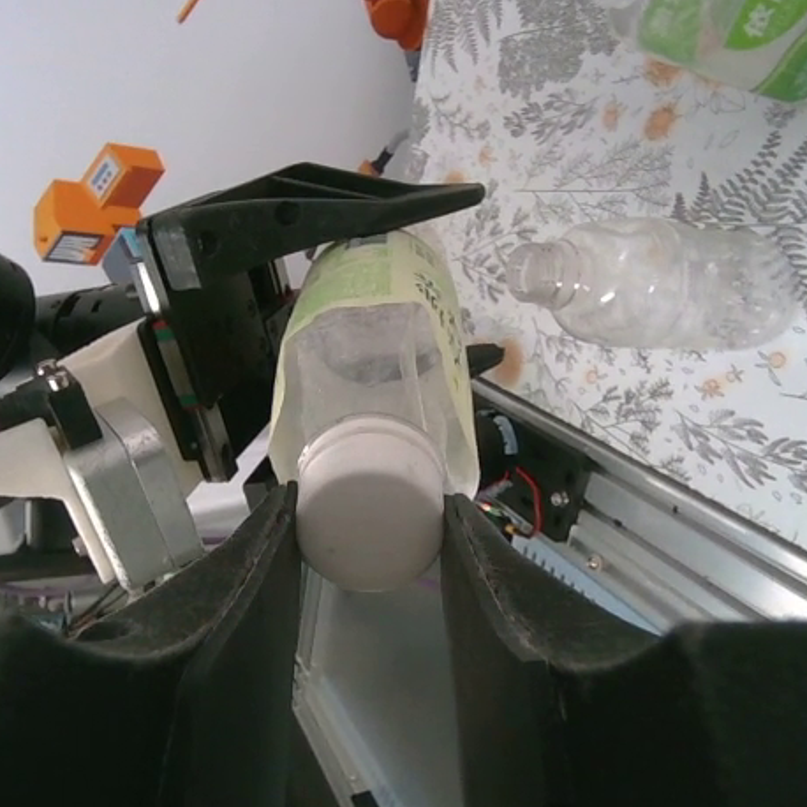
Operator: The green-tea bottle and the metal rail: which of them is farther from the lens?
Robot: The metal rail
Operator: Ignore everything else; how wide is the white cap?
Robot: 2.9 cm
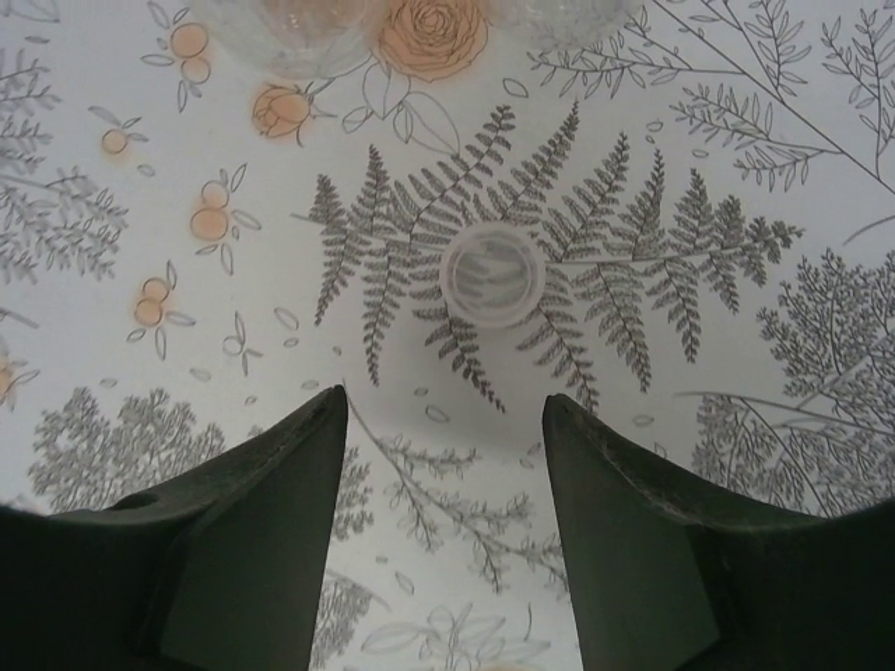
Operator: Ignore everything else; how wide is the tiny round white plastic cap?
Robot: 3.4 cm
